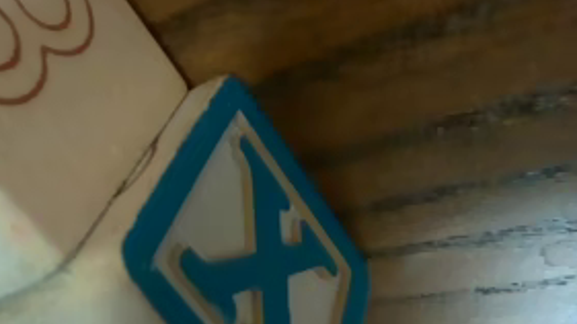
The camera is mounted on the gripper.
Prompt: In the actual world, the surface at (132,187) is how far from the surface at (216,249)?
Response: 1 cm.

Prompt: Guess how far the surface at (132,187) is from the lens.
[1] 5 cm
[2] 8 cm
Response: 1

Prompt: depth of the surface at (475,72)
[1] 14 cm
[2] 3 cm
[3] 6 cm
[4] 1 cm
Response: 3

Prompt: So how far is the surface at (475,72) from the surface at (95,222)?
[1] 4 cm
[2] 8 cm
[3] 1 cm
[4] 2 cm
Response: 1

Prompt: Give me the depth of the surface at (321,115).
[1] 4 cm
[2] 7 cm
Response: 2

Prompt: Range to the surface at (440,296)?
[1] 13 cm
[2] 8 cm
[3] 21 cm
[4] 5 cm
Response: 2

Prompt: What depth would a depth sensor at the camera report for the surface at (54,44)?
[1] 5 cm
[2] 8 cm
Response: 1

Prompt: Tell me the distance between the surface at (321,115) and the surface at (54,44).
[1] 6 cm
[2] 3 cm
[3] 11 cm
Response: 2

